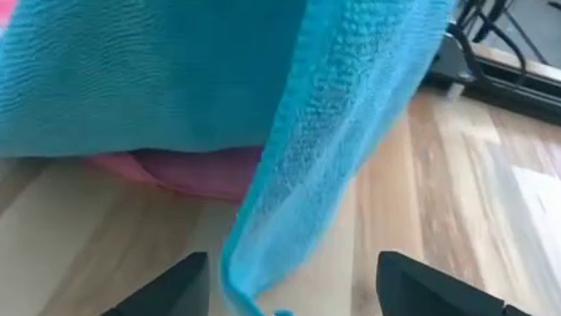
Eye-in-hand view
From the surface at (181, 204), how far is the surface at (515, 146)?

Roughly 31.3 centimetres.

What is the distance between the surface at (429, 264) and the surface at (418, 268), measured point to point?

Roughly 17.8 centimetres.

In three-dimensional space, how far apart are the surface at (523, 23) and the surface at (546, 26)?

Roughly 25.8 centimetres.

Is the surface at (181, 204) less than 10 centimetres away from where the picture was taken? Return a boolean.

False

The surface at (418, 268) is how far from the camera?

Roughly 9.4 centimetres.

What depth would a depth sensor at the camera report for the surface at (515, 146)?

Roughly 40.4 centimetres.

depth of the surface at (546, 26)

Roughly 378.6 centimetres.

